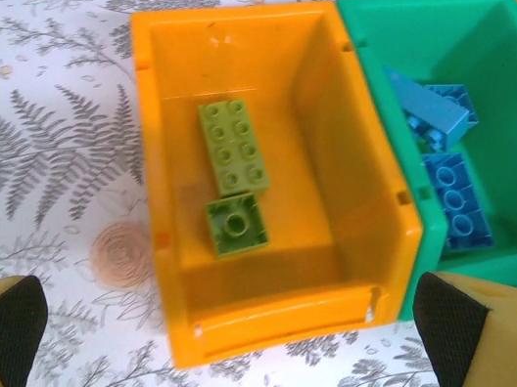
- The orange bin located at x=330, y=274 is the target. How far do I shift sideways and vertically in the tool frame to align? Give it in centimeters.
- The in-plane displacement from the gripper axis to the orange bin located at x=330, y=274 amounts to 6.5 cm to the right and 9.9 cm down.
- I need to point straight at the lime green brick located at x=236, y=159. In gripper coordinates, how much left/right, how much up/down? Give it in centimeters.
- In the end effector's frame, pointing the fingers straight at the lime green brick located at x=236, y=159 calls for a shift of 0.7 cm to the right and 3.6 cm down.
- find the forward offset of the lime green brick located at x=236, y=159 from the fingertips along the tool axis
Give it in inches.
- Roughly 5.7 in ahead of the tips.
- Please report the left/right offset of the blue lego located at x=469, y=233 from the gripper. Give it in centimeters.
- 14.9 cm to the right, approximately.
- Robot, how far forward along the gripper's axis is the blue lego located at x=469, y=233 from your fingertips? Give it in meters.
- Around 0.118 m forward.
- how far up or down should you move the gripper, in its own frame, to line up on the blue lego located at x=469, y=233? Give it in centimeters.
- The up/down offset of the blue lego located at x=469, y=233 from the tool axis, in the tool frame, is 7.3 cm down.
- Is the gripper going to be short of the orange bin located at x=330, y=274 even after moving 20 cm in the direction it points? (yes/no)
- no
